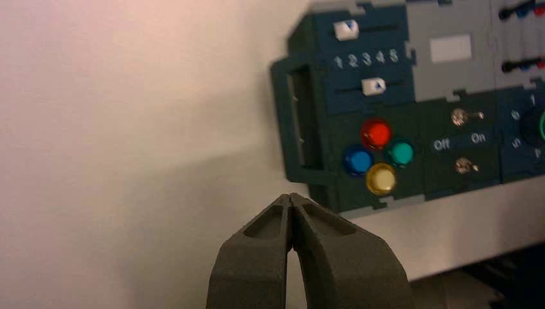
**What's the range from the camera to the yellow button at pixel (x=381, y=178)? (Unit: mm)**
283 mm or so.

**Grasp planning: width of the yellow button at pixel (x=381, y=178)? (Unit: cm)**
Roughly 3.0 cm.

